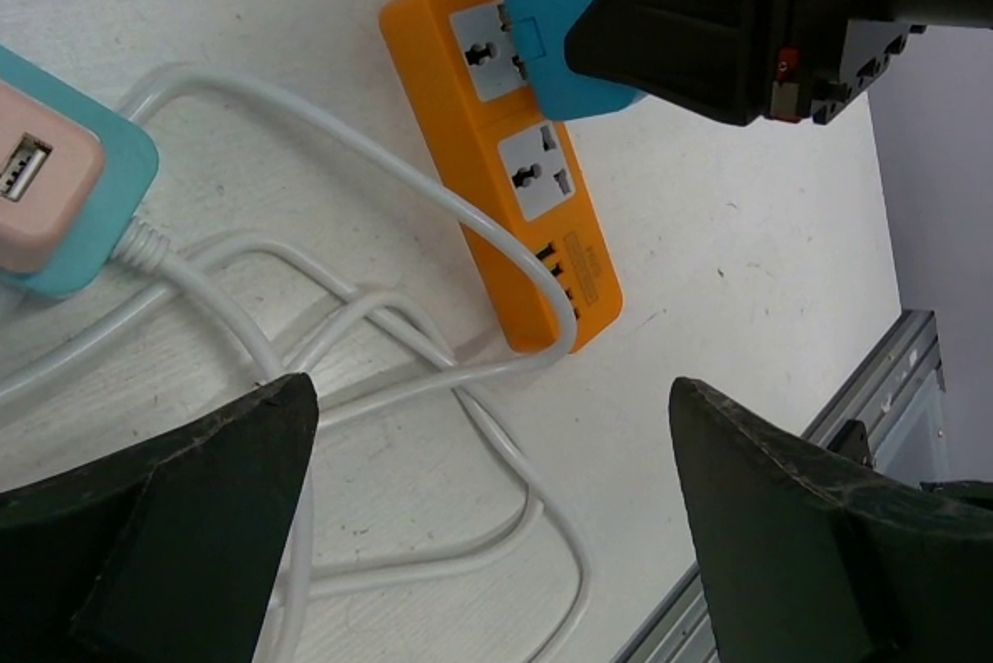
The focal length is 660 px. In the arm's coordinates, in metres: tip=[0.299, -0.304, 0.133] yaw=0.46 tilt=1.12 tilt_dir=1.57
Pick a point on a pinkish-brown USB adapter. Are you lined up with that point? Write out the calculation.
Pinkish-brown USB adapter: pixel (45, 157)
Spot straight below the gripper: (285, 376)
Offset right in the image ≈ -0.082 m
Offset up in the image ≈ 0.045 m
Image right, in the arm's axes = (cos(yaw), sin(yaw)) = (cos(0.46), sin(0.46)) = (0.896, 0.444)
Image up, in the arm's axes = (-sin(yaw), cos(yaw)) = (-0.444, 0.896)
Move = offset right · image right + offset up · image up = -0.082 · (0.896, 0.444) + 0.045 · (-0.444, 0.896) = (-0.093, 0.004) m
Target = tip + move = (0.299, -0.304) + (-0.093, 0.004) = (0.206, -0.300) m
Length of the move = √((-0.093)² + 0.004²) = 0.093 m
Lined up (within 0.02 m)? 0.093 ≥ 0.02, so no
